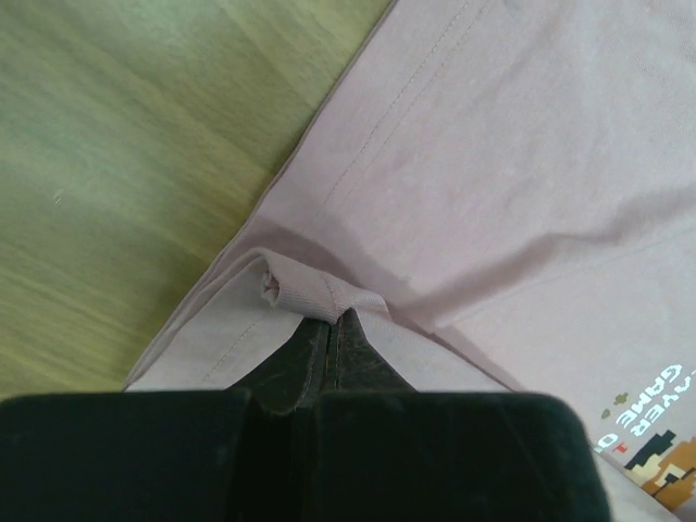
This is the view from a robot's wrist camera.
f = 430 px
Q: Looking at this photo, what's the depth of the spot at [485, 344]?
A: roughly 21.9 centimeters
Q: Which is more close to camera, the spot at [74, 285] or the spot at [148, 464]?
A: the spot at [148, 464]
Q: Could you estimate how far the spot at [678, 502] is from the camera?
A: roughly 35.3 centimeters
